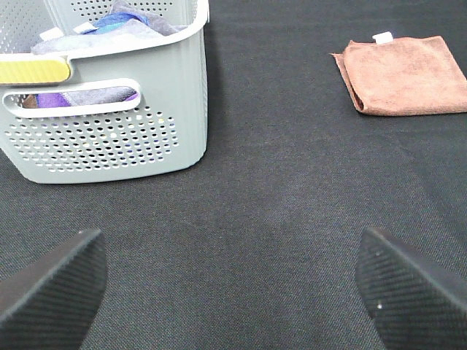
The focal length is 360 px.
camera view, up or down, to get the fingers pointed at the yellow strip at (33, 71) up
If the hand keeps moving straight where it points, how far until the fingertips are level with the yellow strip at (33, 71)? about 19.6 cm
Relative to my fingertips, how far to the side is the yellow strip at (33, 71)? left 15.5 cm
